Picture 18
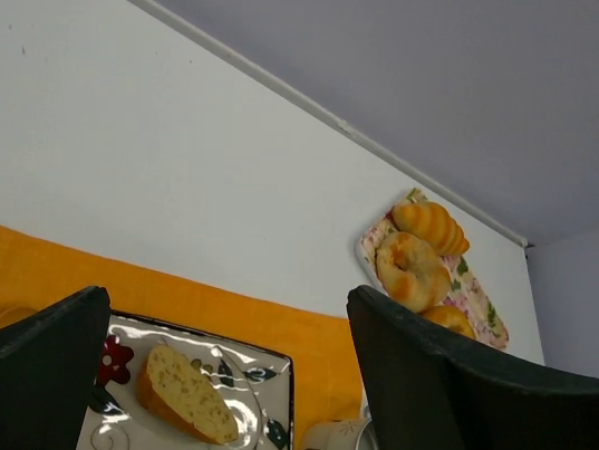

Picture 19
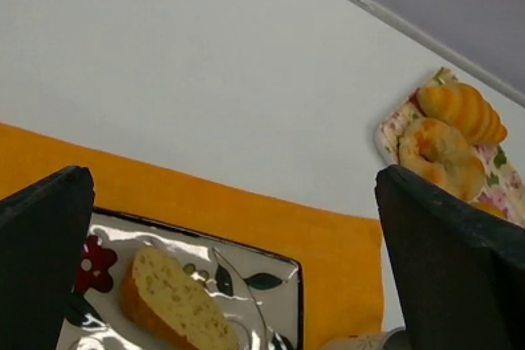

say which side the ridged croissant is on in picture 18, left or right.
right
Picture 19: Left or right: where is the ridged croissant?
right
